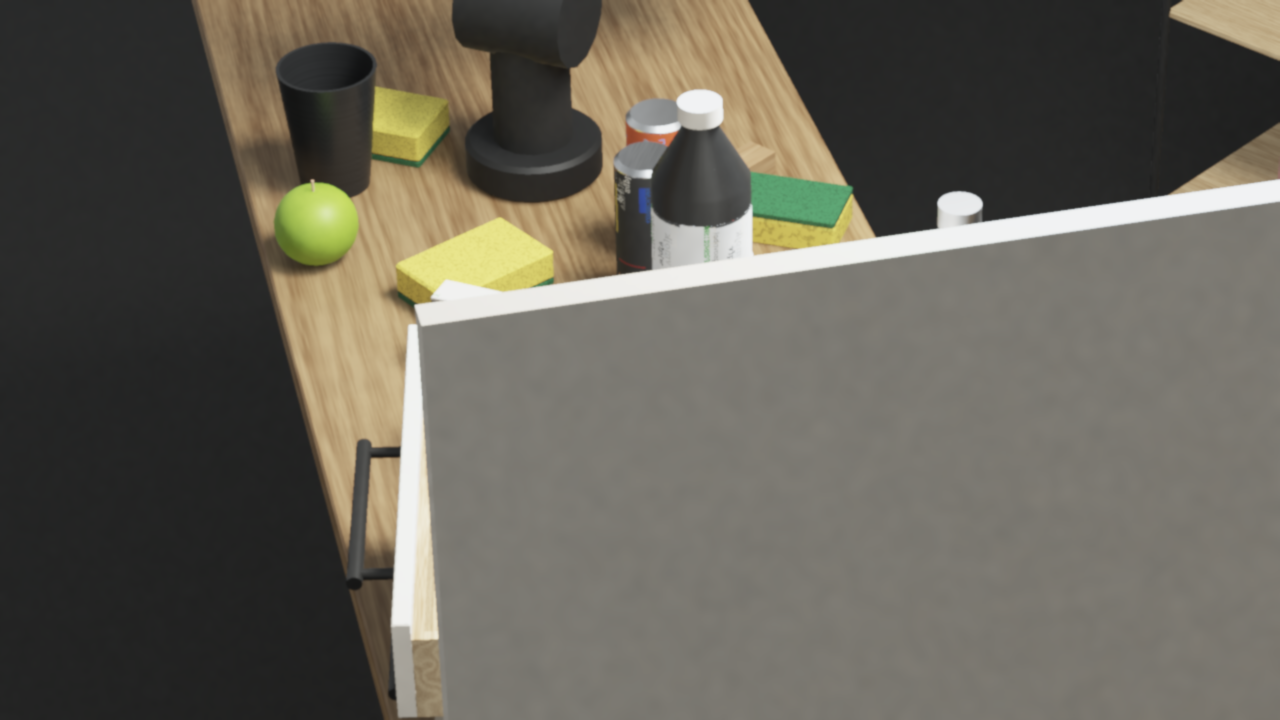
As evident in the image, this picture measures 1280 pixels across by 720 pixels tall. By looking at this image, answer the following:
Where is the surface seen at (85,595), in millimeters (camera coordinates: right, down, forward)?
(-594, 252, 3805)

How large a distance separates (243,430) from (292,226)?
45.89 inches

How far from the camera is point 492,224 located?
293.6cm

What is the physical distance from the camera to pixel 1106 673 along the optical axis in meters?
2.100

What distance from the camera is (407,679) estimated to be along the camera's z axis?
227.6 centimetres

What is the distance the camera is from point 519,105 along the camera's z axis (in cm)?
299.6

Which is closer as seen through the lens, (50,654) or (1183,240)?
(1183,240)

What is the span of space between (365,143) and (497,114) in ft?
0.376

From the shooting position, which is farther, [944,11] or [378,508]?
[944,11]

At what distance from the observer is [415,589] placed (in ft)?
7.556

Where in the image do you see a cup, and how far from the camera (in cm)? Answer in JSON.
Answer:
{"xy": [330, 113], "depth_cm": 297.4}

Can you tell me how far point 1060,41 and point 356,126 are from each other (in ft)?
6.385

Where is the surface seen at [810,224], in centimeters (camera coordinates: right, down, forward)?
(14.1, -11.2, 293.5)

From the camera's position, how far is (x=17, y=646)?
3735mm

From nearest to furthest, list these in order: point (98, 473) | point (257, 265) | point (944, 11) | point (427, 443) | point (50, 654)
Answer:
point (427, 443), point (50, 654), point (98, 473), point (257, 265), point (944, 11)

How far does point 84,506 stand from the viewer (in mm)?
3937

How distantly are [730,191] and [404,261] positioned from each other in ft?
1.879

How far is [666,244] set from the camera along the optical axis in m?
2.405
